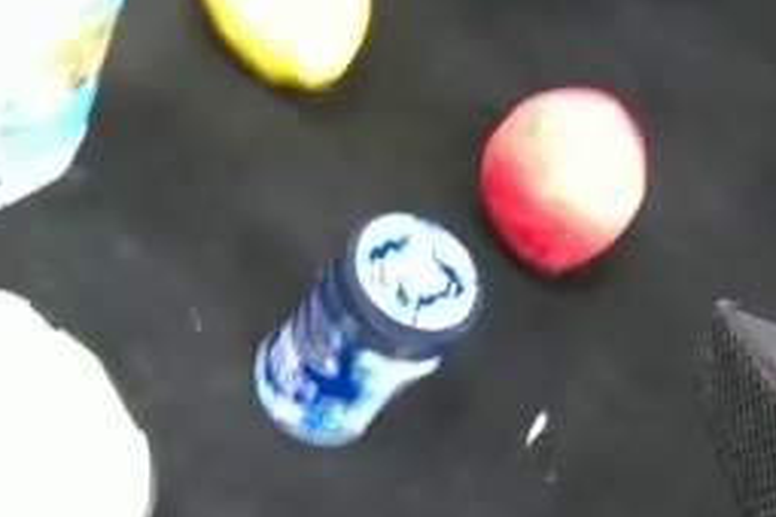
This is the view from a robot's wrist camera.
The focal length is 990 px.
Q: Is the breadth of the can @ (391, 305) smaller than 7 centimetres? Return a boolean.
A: true
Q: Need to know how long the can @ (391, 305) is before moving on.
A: 89 millimetres end to end.
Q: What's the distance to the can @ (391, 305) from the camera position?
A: Roughly 293 millimetres.
